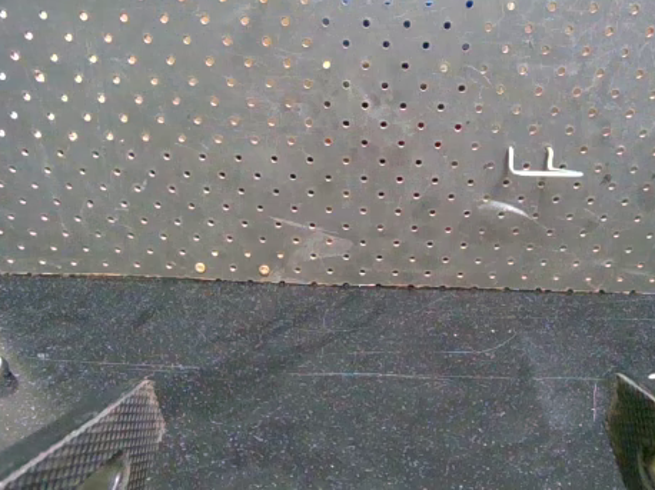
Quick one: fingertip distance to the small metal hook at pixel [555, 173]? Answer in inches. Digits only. 11.0
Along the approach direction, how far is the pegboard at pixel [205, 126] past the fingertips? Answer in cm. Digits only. 24.6
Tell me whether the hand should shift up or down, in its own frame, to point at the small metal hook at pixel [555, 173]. down
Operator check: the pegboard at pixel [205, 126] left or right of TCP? left
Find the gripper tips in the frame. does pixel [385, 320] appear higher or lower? higher
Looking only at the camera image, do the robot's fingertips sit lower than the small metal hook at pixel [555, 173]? yes
